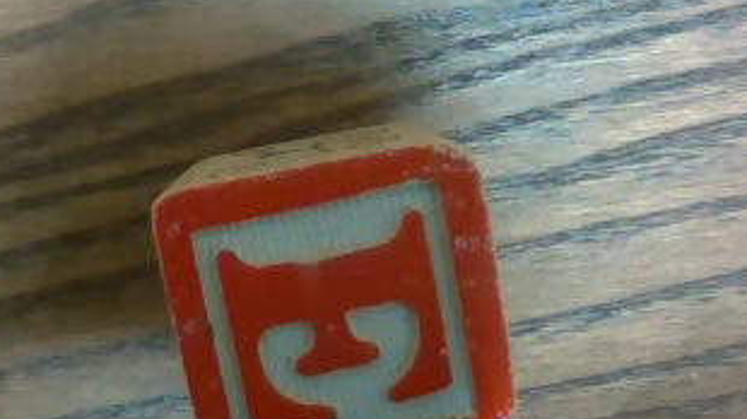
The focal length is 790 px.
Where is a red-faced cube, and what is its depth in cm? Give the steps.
Position in the image: (324, 246)
Edge pixels: (177, 333), (495, 280)
Apparent size = √((495 - 177)² + (333 - 280)²) = 322 px
Real size ≈ 2.9 cm
Depth = focal length · real size / apparent size = 790 · 2.9 / 322 = 7.1 cm
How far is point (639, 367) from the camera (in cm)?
10.3
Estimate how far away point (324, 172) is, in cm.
6.9
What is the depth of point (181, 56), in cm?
9.9
